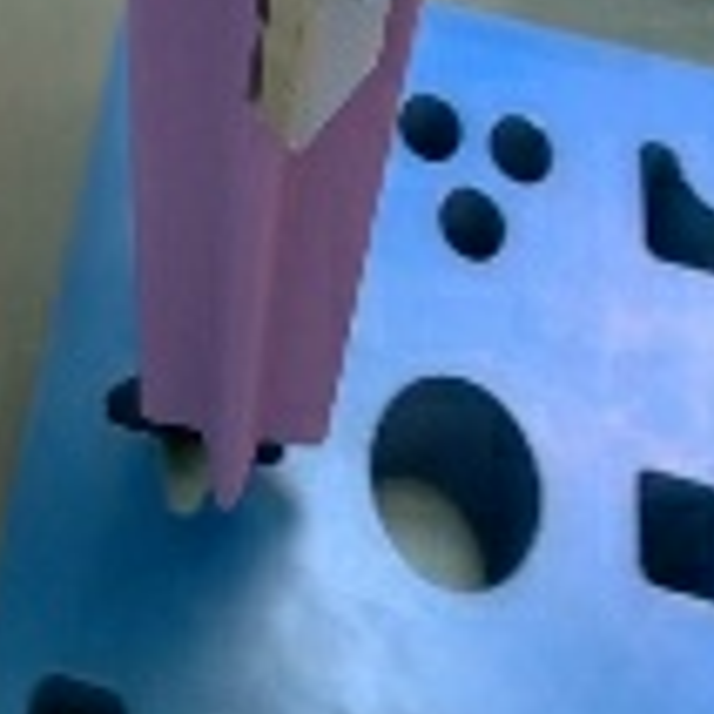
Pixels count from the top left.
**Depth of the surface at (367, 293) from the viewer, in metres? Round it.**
0.29 m

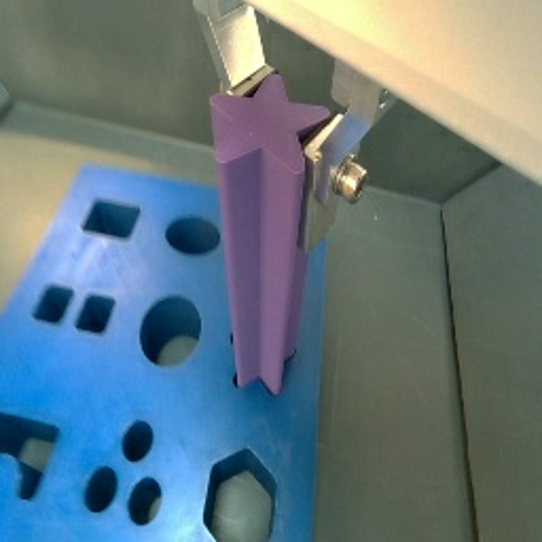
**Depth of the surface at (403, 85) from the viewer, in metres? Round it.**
0.07 m

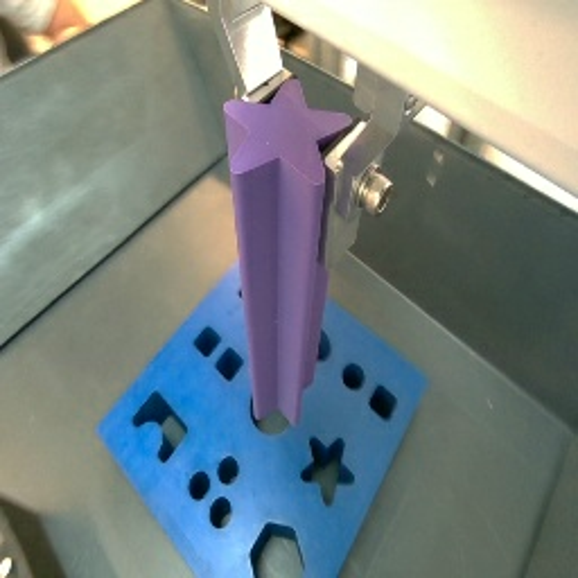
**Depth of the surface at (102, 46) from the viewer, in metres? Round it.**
0.46 m

